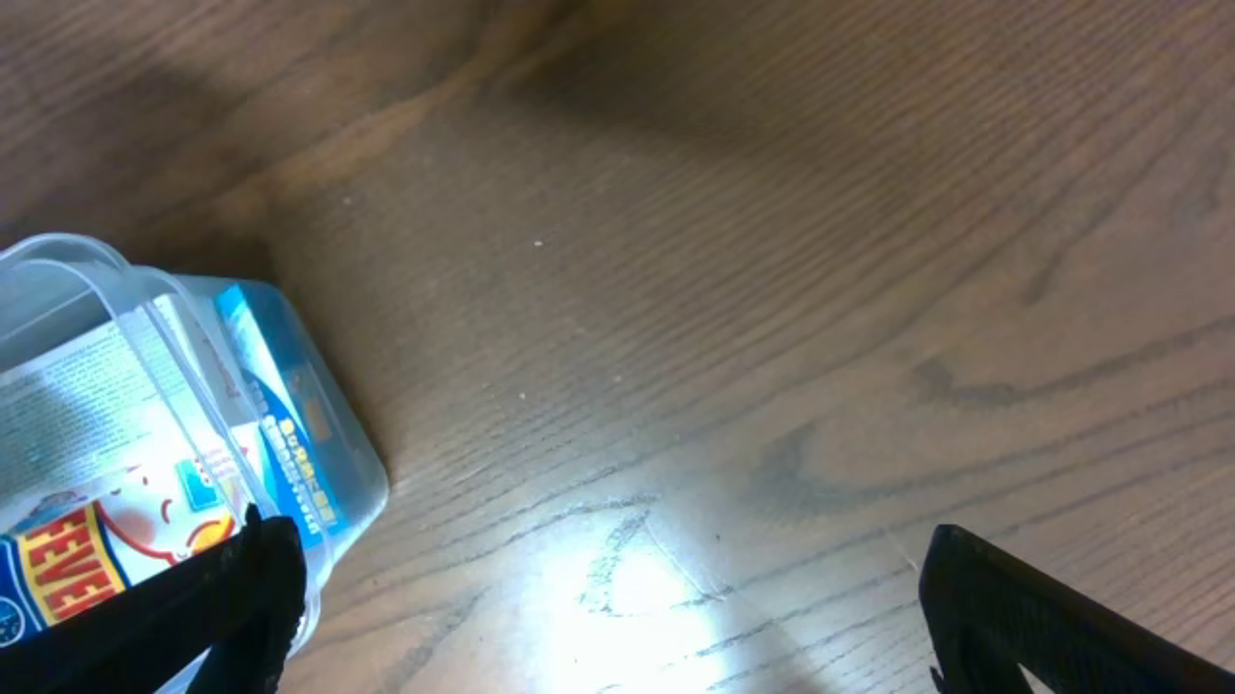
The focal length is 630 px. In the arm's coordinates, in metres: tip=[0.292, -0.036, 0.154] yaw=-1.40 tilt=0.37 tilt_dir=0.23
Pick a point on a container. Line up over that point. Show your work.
Container: at (58, 272)
Spot straight below the gripper: (623, 403)
Gap right in the picture ~ -0.154 m
Gap up in the picture ~ 0.049 m
Picture right, in the arm's axes = (cos(yaw), sin(yaw)) = (cos(-1.40), sin(-1.40)) = (0.170, -0.985)
Picture up, in the arm's axes = (-sin(yaw), cos(yaw)) = (0.985, 0.170)
Move = gap right * picture right + gap up * picture up = -0.154 * (0.170, -0.985) + 0.049 * (0.985, 0.170) = (0.022, 0.160) m
Target = tip + move = (0.292, -0.036) + (0.022, 0.160) = (0.314, 0.124) m
Length of the move = sqrt(0.022**2 + 0.160**2) = 0.162 m
Lined up already (within 0.02 m)? 0.162 >= 0.02, so no
